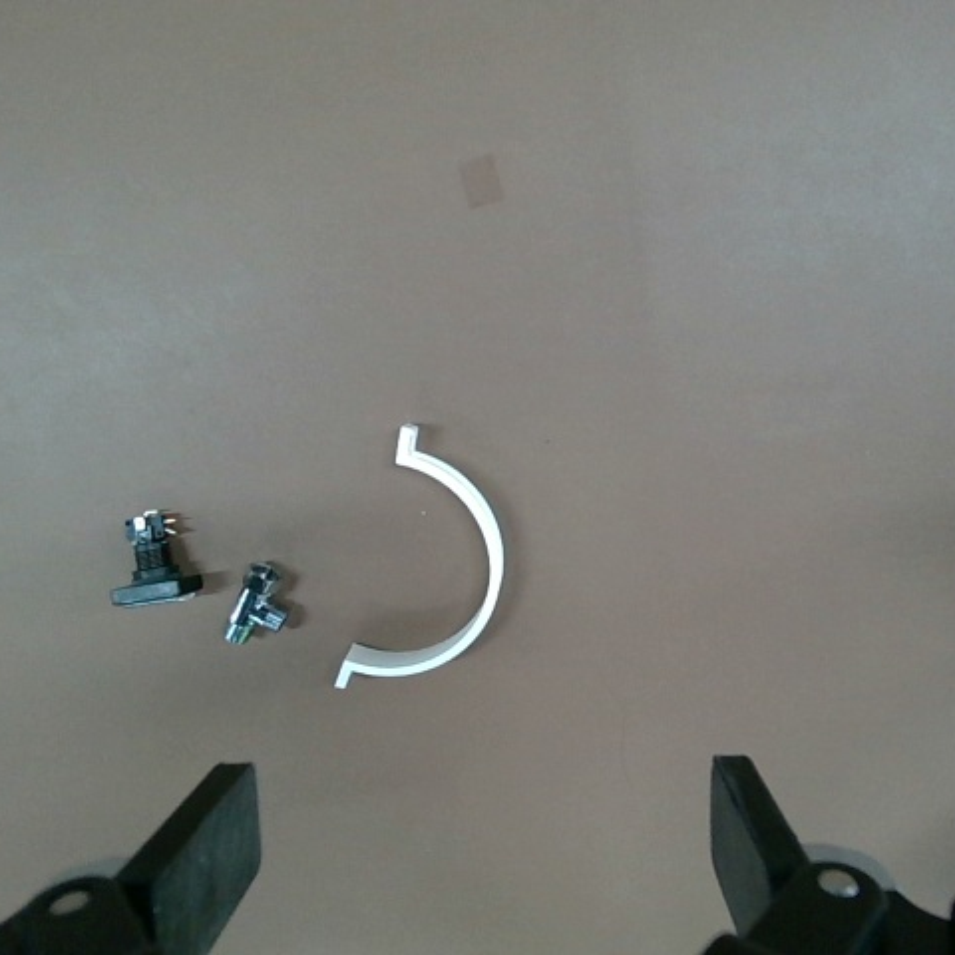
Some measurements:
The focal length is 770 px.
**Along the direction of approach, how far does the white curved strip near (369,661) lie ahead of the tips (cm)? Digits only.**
37.2

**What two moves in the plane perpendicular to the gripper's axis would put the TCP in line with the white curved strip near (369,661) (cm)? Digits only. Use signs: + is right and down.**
(-10.9, 9.4)

